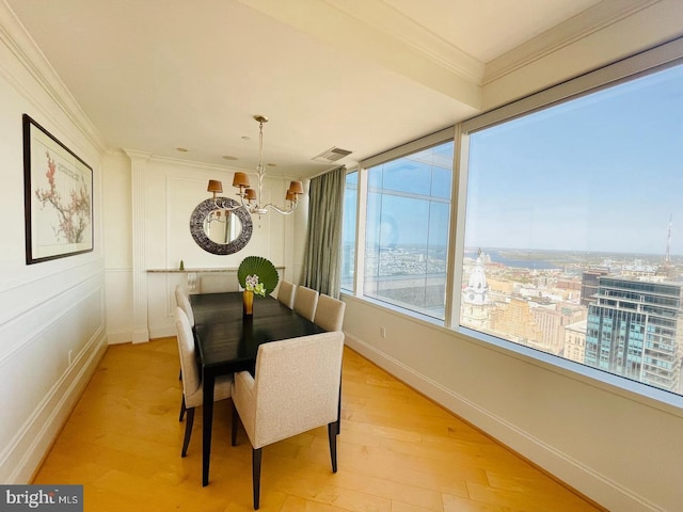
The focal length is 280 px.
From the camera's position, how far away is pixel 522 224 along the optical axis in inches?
82.7

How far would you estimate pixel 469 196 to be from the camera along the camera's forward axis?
2475 mm

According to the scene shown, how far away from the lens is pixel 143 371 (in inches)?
117

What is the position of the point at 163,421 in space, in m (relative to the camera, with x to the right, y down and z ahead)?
(-1.40, 1.31, 2.20)

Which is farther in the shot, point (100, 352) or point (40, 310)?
point (100, 352)

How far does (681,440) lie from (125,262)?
16.9 ft

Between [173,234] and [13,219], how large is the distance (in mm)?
2475

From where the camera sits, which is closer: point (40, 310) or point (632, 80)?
point (632, 80)

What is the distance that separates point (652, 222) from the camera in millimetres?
1521

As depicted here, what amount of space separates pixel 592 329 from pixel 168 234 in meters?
4.64

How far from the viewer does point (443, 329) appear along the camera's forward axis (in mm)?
2514

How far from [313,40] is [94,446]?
2933 millimetres

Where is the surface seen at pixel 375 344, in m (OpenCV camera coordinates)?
(0.40, 1.06, 3.35)

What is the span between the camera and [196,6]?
4.17ft

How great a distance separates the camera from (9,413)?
1515mm

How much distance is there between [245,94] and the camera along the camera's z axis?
2006 millimetres

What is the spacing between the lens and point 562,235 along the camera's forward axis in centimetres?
187

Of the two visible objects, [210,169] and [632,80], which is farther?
[210,169]

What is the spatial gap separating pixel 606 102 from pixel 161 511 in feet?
11.2

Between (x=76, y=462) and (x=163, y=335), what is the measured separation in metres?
2.37

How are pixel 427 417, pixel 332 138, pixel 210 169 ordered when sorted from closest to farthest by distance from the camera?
pixel 427 417 < pixel 332 138 < pixel 210 169

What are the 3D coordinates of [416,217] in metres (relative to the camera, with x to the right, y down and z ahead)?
(0.82, -0.43, 3.04)

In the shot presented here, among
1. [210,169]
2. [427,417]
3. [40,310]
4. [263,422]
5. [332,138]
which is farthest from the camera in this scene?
[210,169]
